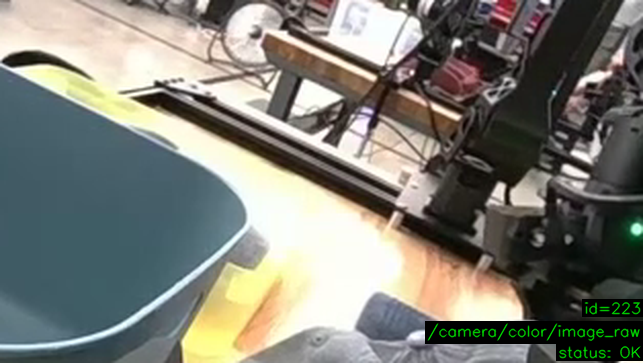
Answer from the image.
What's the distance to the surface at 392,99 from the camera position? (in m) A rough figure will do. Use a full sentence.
By my estimate, the surface at 392,99 is 1.82 m from the camera.

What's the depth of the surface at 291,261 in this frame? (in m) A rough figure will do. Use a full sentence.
The distance from the camera to the surface at 291,261 is 0.56 m.

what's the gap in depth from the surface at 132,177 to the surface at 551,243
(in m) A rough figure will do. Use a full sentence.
Compared with the surface at 132,177, the surface at 551,243 is farther from the lens by 0.14 m.

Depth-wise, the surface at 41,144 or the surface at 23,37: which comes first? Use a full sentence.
In the depth comparison of the surface at 41,144 and the surface at 23,37, the closer one is the surface at 41,144.

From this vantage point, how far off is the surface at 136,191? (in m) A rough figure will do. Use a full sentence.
From where the picture was taken, the surface at 136,191 is about 0.31 m away.

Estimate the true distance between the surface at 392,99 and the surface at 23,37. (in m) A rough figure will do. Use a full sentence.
Measured point to point, the surface at 392,99 and the surface at 23,37 are 2.62 m apart.

